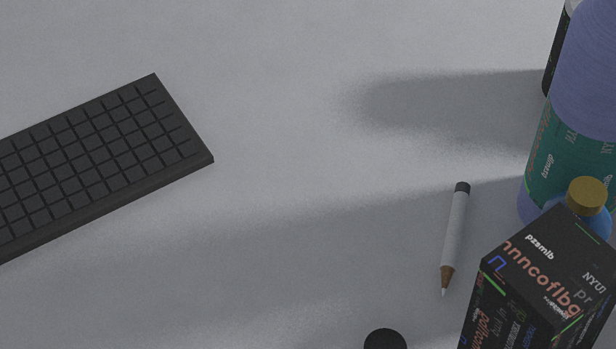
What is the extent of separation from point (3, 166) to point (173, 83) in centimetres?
19.4

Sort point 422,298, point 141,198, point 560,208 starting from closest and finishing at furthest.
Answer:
point 560,208
point 422,298
point 141,198

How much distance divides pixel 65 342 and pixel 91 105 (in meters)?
0.254

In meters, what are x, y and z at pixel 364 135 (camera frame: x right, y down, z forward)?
(0.056, -0.039, 0.922)

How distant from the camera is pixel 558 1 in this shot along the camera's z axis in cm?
103.3

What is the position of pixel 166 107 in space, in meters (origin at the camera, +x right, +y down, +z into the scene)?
(-0.142, -0.067, 0.924)

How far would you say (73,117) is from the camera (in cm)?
91.8

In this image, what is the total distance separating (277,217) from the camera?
86.5 centimetres

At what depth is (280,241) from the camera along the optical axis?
2.786 feet

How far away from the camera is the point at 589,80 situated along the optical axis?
0.679 m

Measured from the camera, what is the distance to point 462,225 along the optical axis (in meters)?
0.844

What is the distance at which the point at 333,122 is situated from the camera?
93.2 cm

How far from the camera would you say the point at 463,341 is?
0.677 meters

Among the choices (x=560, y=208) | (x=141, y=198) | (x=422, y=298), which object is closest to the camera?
(x=560, y=208)

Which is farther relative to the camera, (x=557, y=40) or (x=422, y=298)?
(x=557, y=40)

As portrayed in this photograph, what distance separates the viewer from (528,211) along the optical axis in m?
0.840

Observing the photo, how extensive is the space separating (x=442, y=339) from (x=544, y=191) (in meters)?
0.156

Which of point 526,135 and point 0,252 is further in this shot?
point 526,135

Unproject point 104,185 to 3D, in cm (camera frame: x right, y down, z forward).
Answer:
(-19.2, 1.0, 86.8)

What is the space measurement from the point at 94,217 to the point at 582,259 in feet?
1.522

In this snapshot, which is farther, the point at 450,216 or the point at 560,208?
the point at 450,216

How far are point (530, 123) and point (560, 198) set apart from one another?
0.201m

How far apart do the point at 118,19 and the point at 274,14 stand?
174 millimetres
